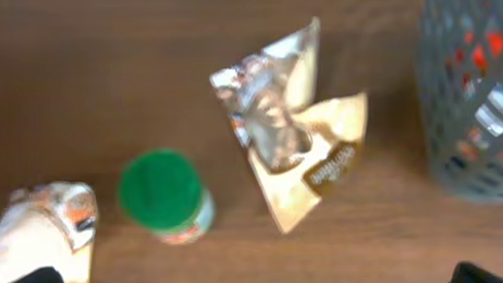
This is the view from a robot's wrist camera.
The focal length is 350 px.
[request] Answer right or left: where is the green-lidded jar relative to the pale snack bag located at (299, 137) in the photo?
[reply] left
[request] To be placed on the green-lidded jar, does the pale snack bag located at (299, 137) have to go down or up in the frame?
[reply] down
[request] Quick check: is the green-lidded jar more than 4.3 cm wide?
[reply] yep
